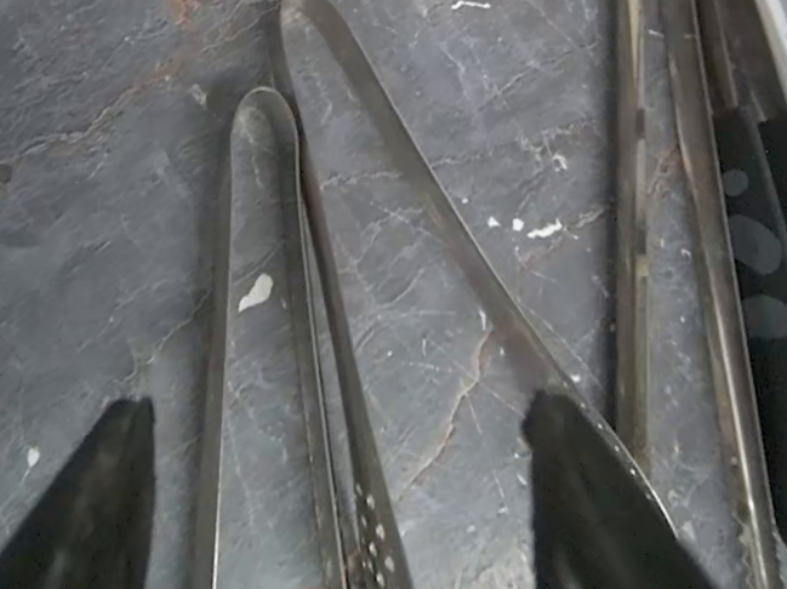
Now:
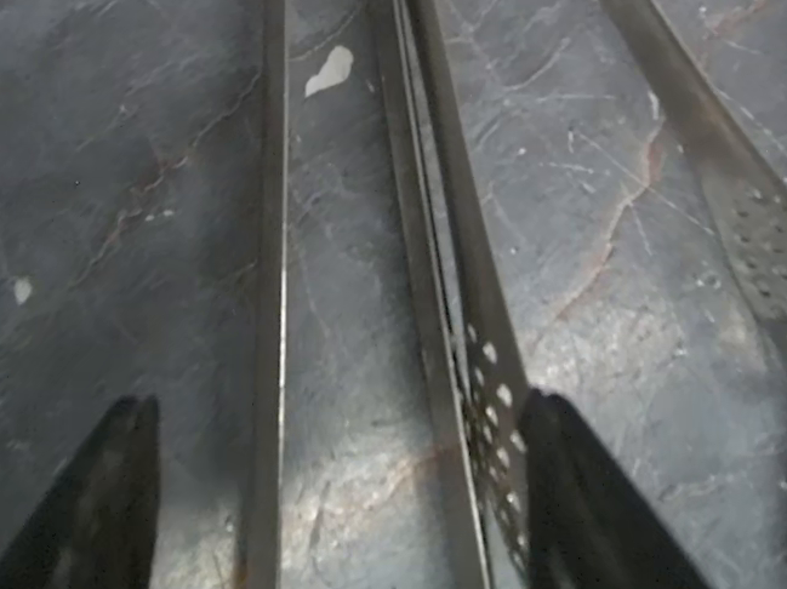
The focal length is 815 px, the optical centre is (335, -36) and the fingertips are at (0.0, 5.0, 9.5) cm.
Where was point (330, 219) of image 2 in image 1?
[253, 404]
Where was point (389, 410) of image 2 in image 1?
[291, 553]
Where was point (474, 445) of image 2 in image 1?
[356, 576]
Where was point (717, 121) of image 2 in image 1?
[523, 332]
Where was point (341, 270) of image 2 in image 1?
[259, 444]
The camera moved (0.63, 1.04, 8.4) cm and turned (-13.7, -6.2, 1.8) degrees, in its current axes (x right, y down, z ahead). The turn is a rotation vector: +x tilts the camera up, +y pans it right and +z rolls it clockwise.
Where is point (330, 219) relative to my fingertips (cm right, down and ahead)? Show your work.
Same point in image 1: (253, 404)
Lens distortion: small, but non-square pixels can throw off triangulation
Estimated depth ~ 15.3 cm
Right of the camera ~ -0.1 cm
Down from the camera ~ 4.5 cm
Offset = (right, down, depth) - fingertips = (-0.1, 4.5, 15.3) - (0.0, 5.0, 9.5) = (-0.1, -0.5, 5.8) cm
Between the fingers? no
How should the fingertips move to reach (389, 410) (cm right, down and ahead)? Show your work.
Same point in image 1: (291, 553)
Lens distortion: small, but non-square pixels can throw off triangulation
Estimated depth ~ 15.0 cm
Right of the camera ~ 1.0 cm
Down from the camera ~ 7.7 cm
Offset = (right, down, depth) - fingertips = (1.0, 7.7, 15.0) - (0.0, 5.0, 9.5) = (1.0, 2.7, 5.5) cm
Between the fingers? no
